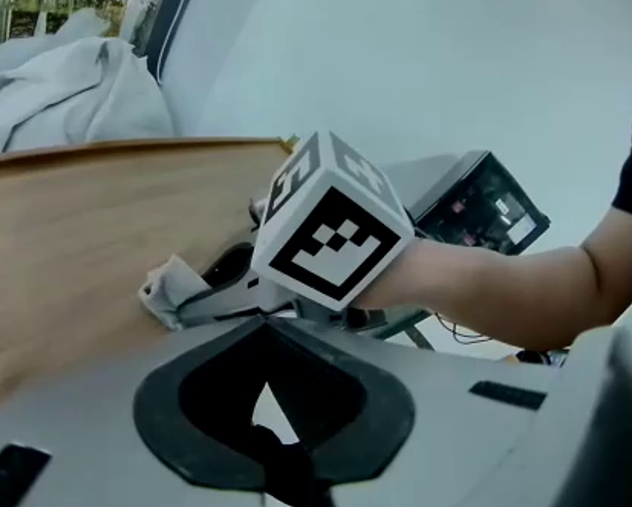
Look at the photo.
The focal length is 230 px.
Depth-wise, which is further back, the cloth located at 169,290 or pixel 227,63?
pixel 227,63
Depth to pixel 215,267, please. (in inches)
7.8 inches
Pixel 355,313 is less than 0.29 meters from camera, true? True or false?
true
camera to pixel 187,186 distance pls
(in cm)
27.7 centimeters
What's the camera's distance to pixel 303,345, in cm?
8.7 centimeters
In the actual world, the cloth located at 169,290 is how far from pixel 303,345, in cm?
14.9 centimeters
